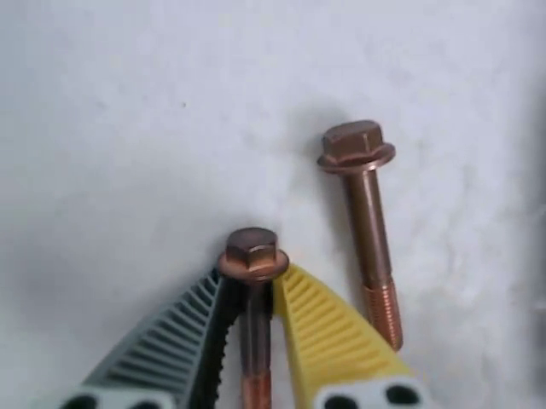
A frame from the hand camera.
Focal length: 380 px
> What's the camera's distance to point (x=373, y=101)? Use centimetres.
11.9 centimetres
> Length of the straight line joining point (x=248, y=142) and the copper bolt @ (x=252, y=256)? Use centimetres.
3.6 centimetres
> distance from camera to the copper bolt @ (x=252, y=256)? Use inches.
4.4 inches
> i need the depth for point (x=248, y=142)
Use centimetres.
12.1 centimetres
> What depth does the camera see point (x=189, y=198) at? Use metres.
0.121 metres
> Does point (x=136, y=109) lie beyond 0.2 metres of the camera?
No
